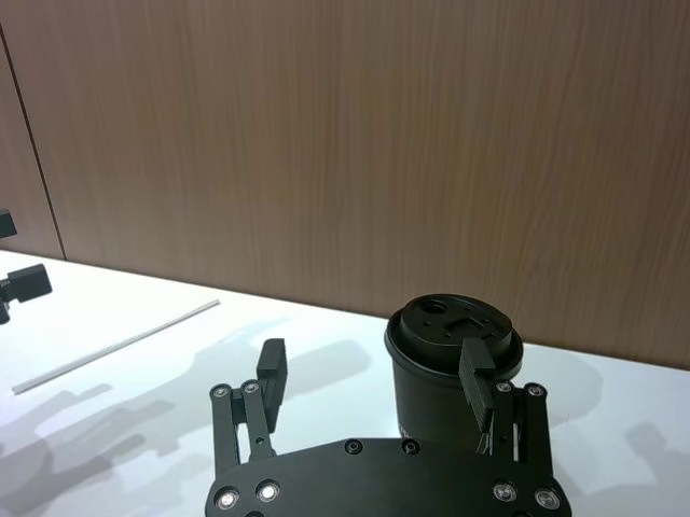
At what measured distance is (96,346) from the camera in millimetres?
438

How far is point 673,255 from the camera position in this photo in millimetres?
371

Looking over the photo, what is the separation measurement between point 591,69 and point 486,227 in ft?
0.51

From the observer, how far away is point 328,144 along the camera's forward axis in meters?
0.43

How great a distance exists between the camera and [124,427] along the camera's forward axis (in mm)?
336

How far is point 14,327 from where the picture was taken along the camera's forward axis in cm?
46.8

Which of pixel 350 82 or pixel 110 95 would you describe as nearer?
pixel 350 82

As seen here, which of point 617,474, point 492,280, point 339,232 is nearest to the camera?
point 617,474

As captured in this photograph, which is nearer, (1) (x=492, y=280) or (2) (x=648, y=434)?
(2) (x=648, y=434)

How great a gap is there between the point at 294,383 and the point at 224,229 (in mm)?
224

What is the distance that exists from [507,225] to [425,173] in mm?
93

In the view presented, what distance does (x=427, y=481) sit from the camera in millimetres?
105

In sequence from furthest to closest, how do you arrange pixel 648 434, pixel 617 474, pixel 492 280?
pixel 492 280, pixel 648 434, pixel 617 474

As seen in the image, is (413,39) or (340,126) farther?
(340,126)

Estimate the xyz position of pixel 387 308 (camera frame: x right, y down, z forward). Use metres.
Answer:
(0.046, 0.057, 0.487)

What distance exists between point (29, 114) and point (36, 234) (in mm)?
183

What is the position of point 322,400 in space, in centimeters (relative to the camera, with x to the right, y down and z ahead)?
(-2.1, 12.3, 36.8)

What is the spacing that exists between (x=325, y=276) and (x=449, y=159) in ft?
0.63

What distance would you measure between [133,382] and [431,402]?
27.7 centimetres

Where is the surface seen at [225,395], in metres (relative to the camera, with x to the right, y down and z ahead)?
(-0.042, 0.047, 0.146)

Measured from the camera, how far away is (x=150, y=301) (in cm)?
52.2

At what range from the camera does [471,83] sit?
368 millimetres

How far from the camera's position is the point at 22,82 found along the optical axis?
0.52 meters
